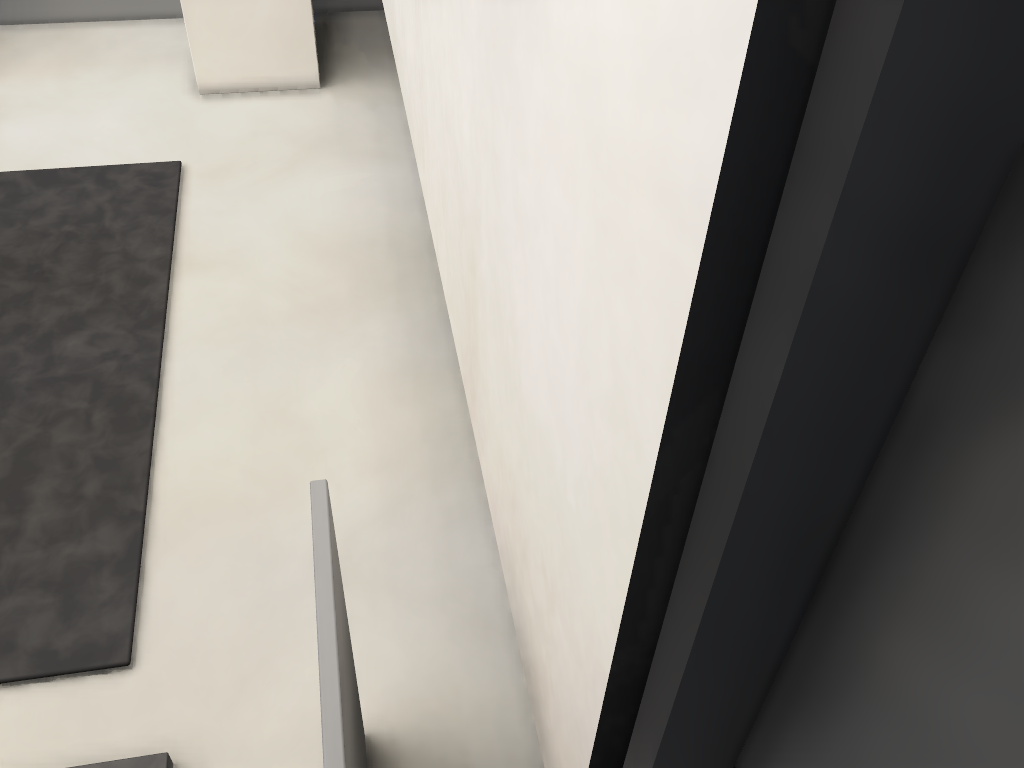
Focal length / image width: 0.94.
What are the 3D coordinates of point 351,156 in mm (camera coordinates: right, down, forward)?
(-324, -459, 1949)

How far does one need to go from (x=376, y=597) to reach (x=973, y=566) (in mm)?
991

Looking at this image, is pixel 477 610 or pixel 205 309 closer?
pixel 477 610

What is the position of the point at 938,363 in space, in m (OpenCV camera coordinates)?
(0.138, -0.007, 0.313)

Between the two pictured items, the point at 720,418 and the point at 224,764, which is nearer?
the point at 720,418

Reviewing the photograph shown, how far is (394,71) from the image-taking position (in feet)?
7.256

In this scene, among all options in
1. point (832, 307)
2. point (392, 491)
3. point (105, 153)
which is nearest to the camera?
point (832, 307)

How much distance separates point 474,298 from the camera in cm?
90.3

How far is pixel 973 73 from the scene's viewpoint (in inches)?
9.67

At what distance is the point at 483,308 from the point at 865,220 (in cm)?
59.0

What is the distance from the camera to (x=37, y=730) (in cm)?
108.1

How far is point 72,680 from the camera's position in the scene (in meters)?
1.125

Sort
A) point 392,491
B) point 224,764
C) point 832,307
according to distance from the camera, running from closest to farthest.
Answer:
point 832,307
point 224,764
point 392,491

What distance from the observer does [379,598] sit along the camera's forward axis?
4.001 feet

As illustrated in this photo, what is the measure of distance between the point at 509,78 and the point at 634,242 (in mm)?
274

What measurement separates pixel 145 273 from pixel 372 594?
761 mm

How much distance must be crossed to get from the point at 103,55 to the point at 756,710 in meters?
2.216

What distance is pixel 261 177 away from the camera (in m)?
1.882

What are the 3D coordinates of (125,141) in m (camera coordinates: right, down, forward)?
(-0.782, -0.491, 1.955)

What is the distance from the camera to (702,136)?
1.008 ft

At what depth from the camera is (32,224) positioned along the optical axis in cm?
172.6

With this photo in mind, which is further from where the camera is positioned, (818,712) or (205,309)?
(205,309)

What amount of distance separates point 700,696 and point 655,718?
45 mm
